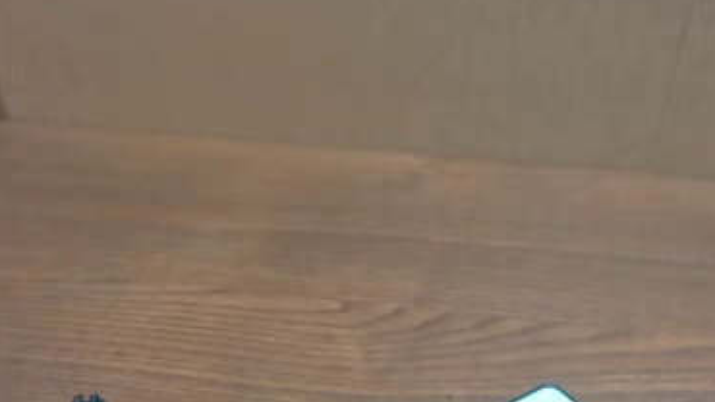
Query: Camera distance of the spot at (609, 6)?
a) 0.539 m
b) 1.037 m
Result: a)
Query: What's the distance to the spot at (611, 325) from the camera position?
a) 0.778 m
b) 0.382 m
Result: b)
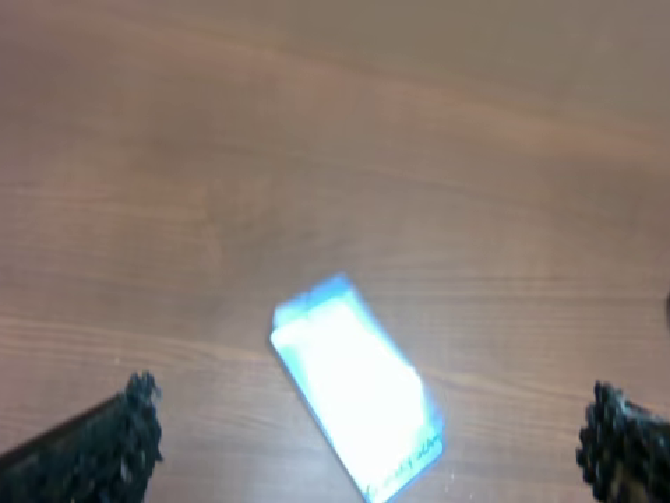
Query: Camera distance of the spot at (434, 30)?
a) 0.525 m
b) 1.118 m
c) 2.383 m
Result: a)
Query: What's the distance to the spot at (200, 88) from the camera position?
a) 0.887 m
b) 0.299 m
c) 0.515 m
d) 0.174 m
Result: c)
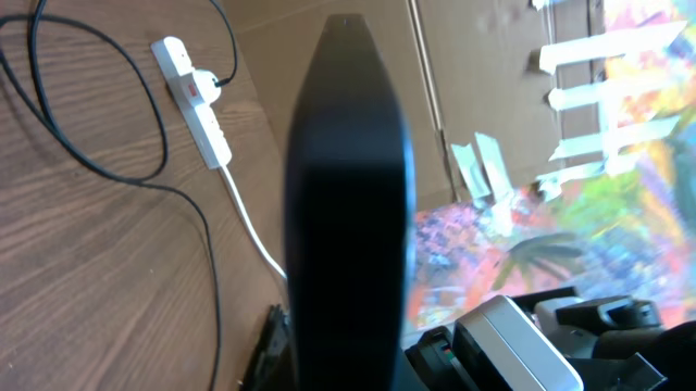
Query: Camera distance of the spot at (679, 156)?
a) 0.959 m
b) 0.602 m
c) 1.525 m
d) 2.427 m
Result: a)
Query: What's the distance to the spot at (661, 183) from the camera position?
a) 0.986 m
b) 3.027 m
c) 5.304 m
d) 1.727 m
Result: a)
